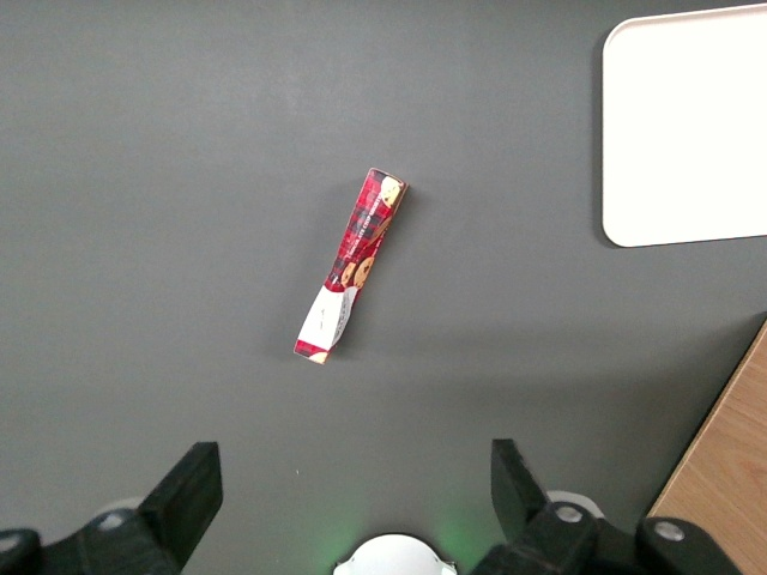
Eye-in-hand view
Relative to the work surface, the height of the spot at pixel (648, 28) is 0 millimetres.
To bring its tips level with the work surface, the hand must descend 453 millimetres.
